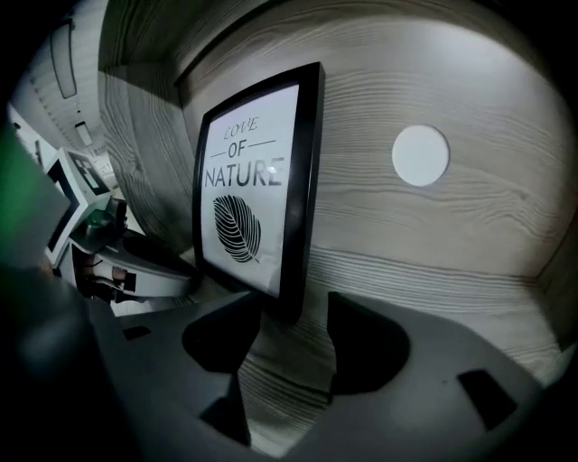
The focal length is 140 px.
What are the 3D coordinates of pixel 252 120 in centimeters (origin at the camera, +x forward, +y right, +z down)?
(11.1, -3.8, -10.5)

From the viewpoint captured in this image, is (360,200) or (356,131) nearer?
(356,131)

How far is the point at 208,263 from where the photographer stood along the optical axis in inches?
6.02

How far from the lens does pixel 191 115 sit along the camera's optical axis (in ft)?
0.497

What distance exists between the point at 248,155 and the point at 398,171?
12.9 centimetres

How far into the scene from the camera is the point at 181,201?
193 mm

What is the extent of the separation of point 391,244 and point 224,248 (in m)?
0.183

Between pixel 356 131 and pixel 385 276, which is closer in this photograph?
pixel 356 131

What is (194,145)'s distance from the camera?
0.601 feet

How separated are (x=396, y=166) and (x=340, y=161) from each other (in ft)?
0.162

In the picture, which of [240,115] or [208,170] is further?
[208,170]

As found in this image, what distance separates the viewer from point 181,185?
18.9cm

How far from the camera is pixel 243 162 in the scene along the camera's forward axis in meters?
0.108

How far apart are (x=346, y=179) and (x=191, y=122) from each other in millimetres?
249

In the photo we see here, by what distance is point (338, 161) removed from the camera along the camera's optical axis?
0.376ft

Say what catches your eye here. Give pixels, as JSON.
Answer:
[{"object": "white round disc", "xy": [421, 156]}]

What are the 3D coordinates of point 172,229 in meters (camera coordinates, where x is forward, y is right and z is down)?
(0.186, -0.200, 0.004)

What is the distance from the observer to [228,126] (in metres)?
0.113
